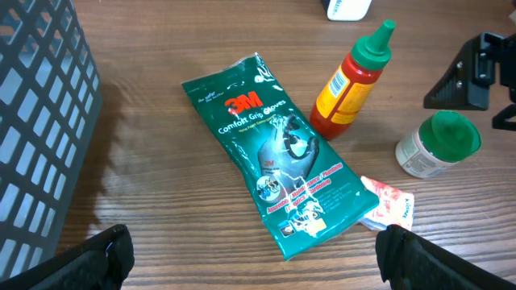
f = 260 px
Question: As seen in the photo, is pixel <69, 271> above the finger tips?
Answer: no

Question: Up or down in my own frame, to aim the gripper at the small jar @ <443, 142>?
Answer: down

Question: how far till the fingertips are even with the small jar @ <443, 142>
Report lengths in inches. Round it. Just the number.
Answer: 9

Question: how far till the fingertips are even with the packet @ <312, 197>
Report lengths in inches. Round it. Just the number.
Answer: 7

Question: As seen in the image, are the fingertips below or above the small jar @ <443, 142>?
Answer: below

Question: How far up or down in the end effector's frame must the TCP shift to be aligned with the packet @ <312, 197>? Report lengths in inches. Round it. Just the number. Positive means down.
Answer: 5

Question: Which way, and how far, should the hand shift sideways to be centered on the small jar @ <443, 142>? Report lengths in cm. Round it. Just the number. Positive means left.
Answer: -23

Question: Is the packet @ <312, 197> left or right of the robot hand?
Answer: right

